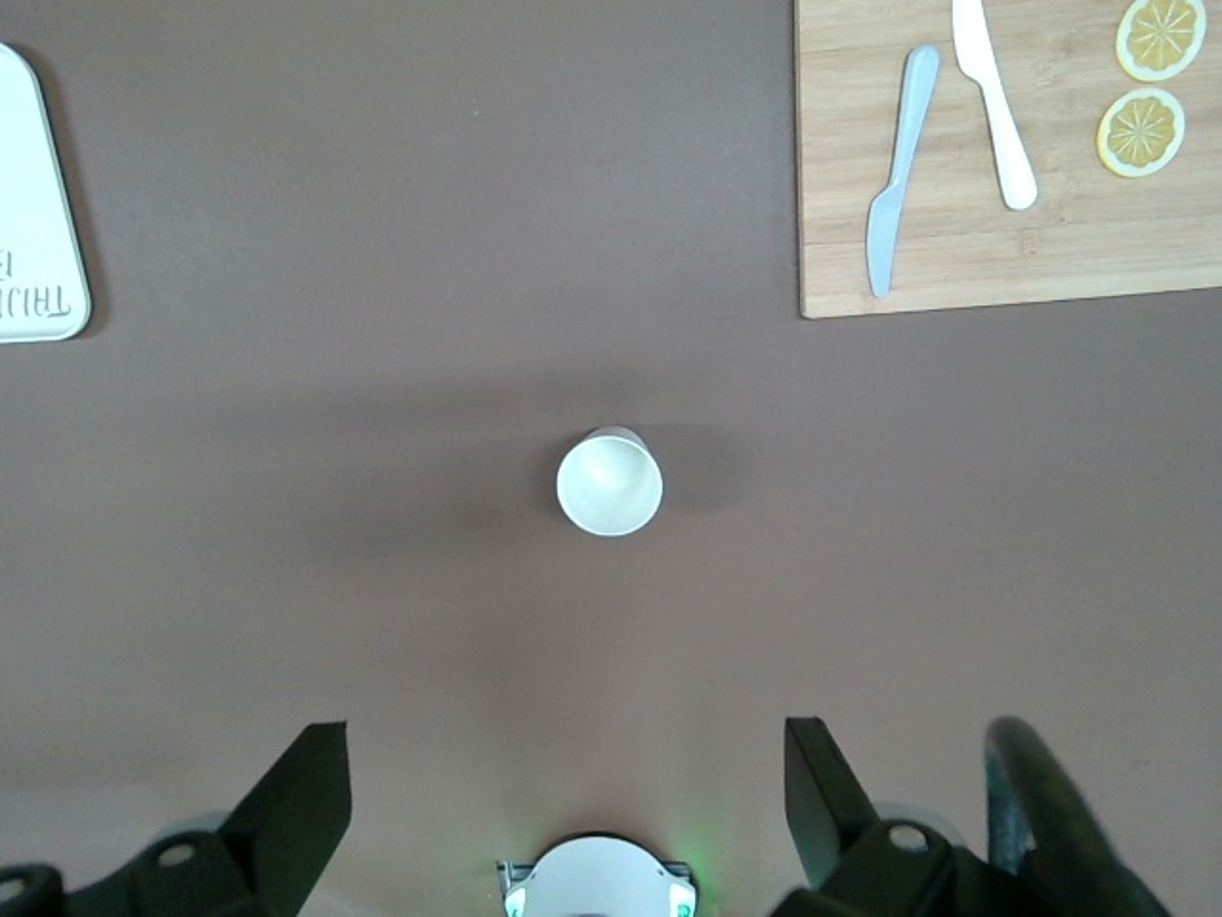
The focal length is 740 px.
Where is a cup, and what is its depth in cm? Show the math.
Location: (611, 480)
Opposite edges: (565, 514), (652, 456)
Span in pixels = √((652 - 565)² + (514 - 456)²) = 105 px
True span ≈ 8.1 cm
Distance from the camera = focal length × true span / span in pixels = 740 × 8.1 / 105 = 57.1 cm
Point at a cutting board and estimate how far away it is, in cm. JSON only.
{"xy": [1009, 209], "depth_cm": 54.6}
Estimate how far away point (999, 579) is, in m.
0.631
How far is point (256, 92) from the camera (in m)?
0.553
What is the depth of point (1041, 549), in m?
0.622
